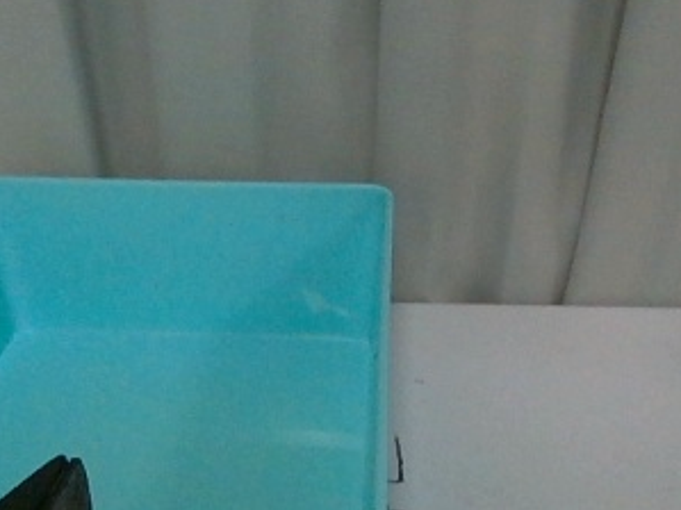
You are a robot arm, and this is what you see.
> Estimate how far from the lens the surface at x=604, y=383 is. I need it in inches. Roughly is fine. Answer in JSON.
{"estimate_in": 21}
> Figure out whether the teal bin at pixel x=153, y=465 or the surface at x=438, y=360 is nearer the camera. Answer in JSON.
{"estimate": "teal bin at pixel x=153, y=465"}
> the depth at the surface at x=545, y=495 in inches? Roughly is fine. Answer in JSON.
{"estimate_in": 18}
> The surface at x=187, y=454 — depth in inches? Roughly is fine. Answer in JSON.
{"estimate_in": 18}
